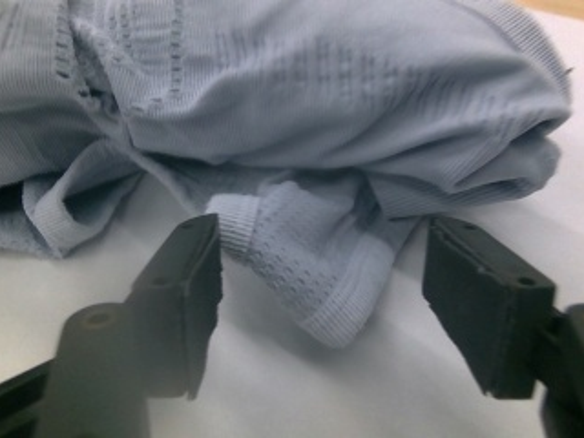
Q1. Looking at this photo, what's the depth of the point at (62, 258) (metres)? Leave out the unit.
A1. 0.155

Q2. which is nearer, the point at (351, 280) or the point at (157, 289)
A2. point at (157, 289)

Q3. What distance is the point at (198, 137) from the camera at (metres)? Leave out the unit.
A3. 0.128

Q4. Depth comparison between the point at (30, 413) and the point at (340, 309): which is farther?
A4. point at (340, 309)

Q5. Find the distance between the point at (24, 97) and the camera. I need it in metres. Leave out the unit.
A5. 0.119

